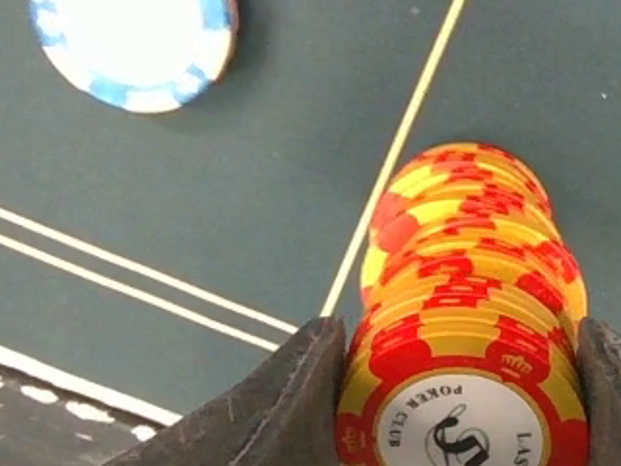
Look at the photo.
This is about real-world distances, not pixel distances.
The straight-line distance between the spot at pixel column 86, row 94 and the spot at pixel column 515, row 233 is 0.108 metres.
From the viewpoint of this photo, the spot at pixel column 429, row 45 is 0.182 metres away.
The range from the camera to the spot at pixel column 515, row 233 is 0.149 metres.
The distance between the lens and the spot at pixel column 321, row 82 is 0.191 metres.
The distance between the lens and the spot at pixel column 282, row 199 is 0.206 metres.
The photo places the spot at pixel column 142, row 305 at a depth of 0.227 metres.
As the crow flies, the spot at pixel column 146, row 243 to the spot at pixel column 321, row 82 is 0.062 metres.
